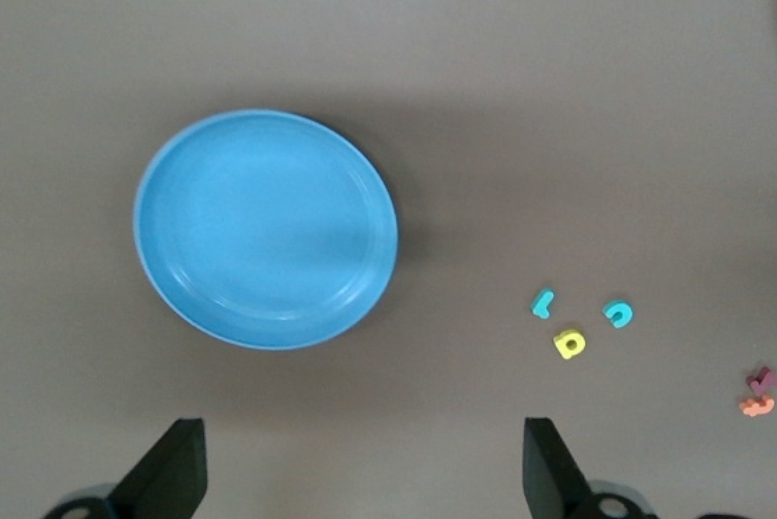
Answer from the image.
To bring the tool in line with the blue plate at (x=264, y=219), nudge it left.
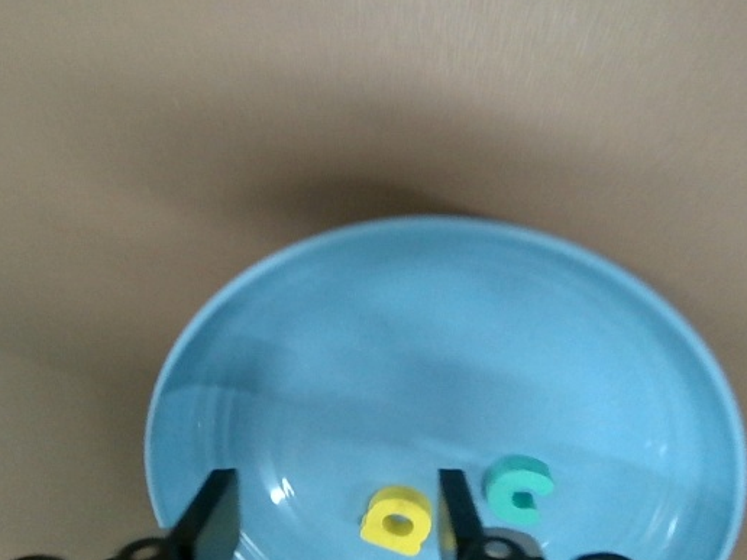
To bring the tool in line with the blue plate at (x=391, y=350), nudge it right.
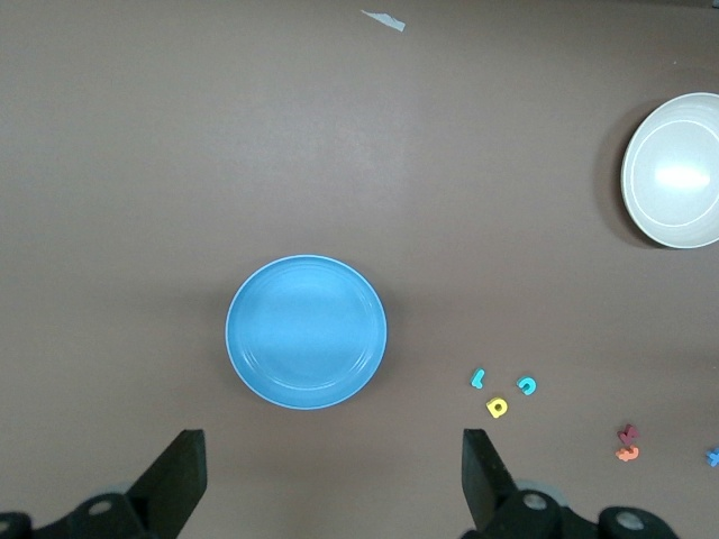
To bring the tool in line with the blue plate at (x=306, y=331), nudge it left.
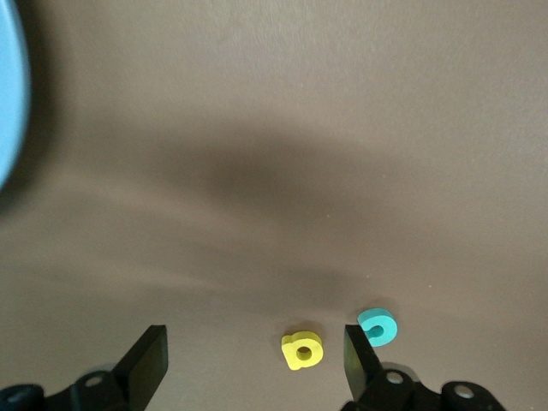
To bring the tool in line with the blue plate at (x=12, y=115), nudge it left.
